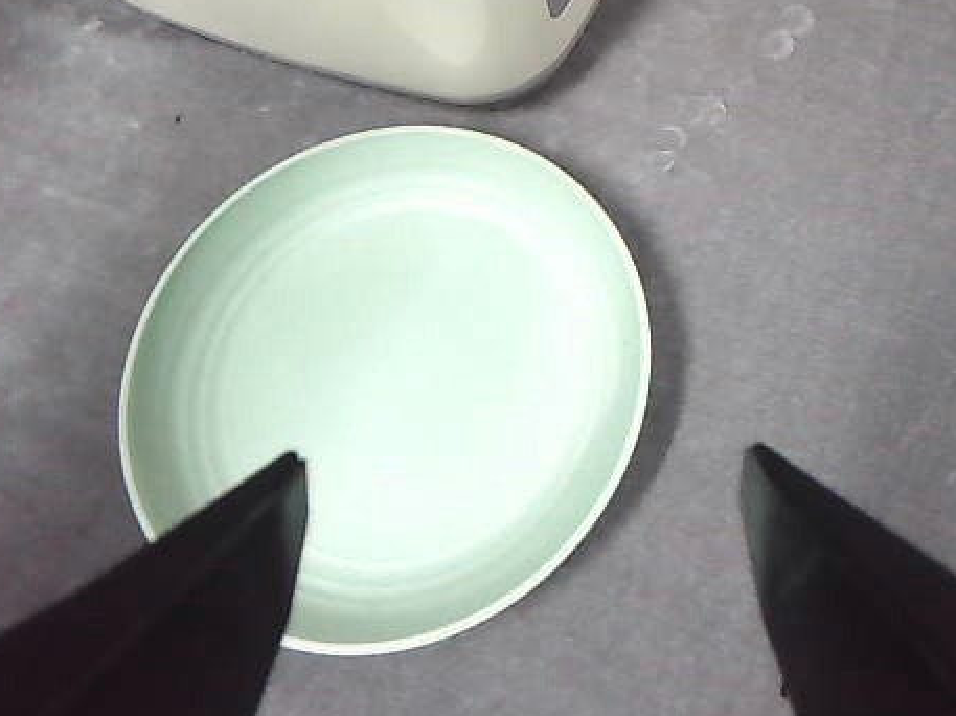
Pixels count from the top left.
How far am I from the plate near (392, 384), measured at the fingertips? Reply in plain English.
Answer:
Distance from the claw tips to the plate near (392, 384) is estimated at 24.3 cm.
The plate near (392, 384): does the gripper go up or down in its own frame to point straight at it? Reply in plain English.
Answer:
In gripper coordinates, pointing straight at the plate near (392, 384) requires the gripper to move down.
